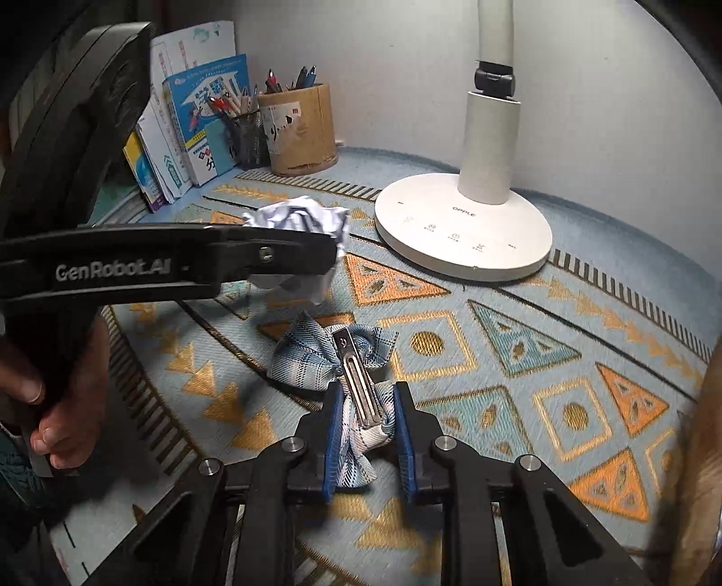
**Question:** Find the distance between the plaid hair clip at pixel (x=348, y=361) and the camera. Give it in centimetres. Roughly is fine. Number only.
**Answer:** 13

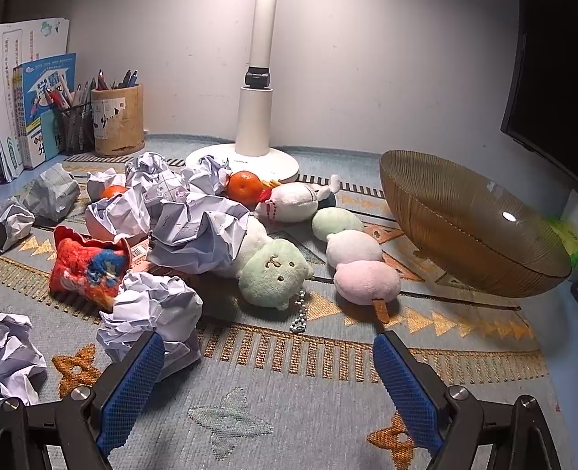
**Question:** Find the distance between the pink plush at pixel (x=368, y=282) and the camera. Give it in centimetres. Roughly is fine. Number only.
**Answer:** 19

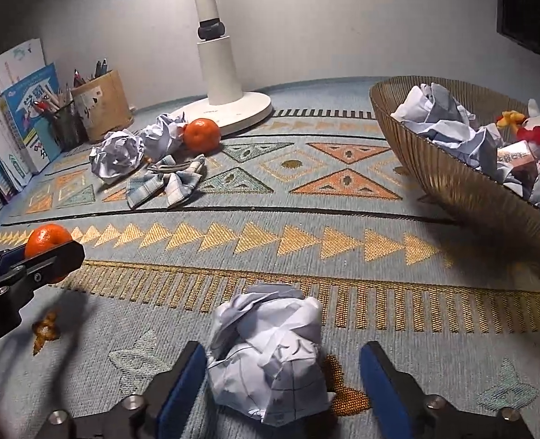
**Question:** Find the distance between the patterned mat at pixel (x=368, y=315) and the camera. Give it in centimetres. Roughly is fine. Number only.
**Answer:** 13

